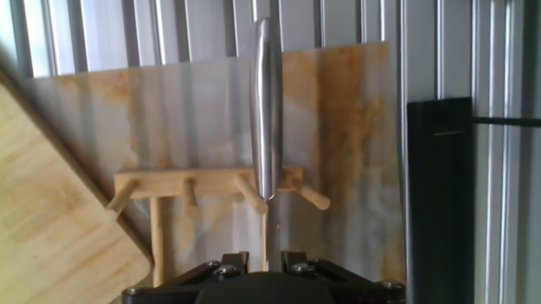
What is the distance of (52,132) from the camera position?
0.306 m

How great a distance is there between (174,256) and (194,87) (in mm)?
149

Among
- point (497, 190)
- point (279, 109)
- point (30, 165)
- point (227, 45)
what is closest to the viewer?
point (279, 109)

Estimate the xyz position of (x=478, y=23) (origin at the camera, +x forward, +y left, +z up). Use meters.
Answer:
(0.387, -0.205, 0.126)

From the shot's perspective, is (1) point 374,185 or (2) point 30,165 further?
(1) point 374,185

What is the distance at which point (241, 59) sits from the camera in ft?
1.108

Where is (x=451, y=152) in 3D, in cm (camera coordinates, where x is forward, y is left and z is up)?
(37.6, -17.4, -0.1)

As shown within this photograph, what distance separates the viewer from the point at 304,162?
0.362 m

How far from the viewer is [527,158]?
0.422m

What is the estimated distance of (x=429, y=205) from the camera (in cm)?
38.3

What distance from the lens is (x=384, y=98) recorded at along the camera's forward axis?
373mm

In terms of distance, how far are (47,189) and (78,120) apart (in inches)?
2.26

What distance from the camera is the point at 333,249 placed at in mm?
381

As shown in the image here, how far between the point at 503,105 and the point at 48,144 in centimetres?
42.3

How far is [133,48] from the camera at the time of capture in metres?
0.318

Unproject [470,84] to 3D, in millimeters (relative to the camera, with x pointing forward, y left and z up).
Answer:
(393, -200, 68)

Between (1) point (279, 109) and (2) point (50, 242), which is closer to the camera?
(1) point (279, 109)

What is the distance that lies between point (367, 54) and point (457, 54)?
0.096 metres

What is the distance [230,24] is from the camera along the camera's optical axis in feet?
1.092

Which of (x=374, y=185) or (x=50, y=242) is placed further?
(x=374, y=185)

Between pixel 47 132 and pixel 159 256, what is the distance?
0.132 metres

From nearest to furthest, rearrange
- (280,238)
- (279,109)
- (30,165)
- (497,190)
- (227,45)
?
(279,109) → (30,165) → (227,45) → (280,238) → (497,190)

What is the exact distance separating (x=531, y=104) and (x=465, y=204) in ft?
0.441
